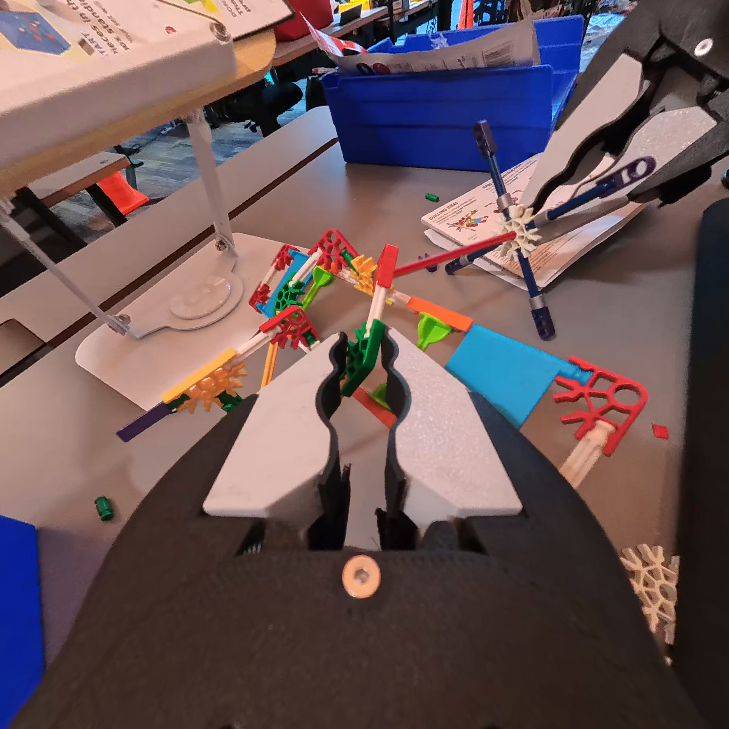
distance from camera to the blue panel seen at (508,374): 112 millimeters
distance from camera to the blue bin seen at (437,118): 374 millimeters
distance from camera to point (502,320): 252 millimeters
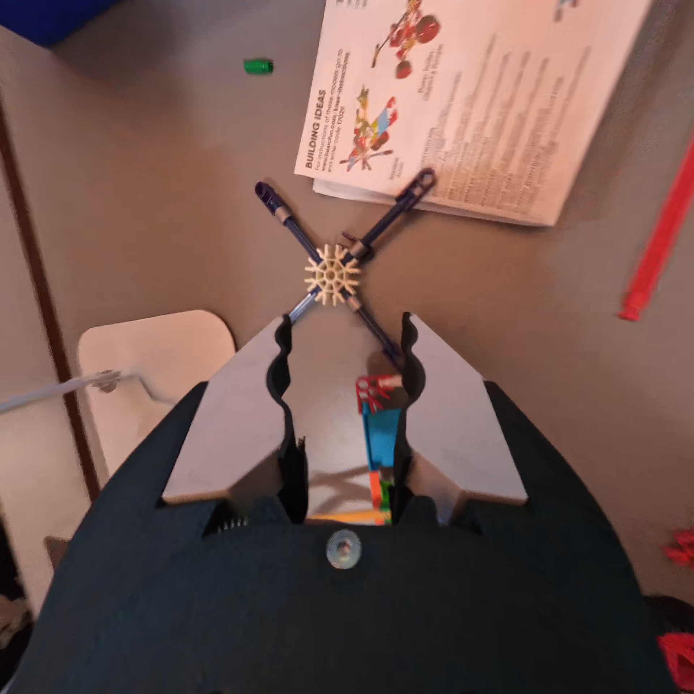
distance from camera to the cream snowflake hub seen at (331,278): 190 millimeters
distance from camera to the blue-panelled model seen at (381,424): 189 millimeters
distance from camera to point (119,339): 253 millimeters
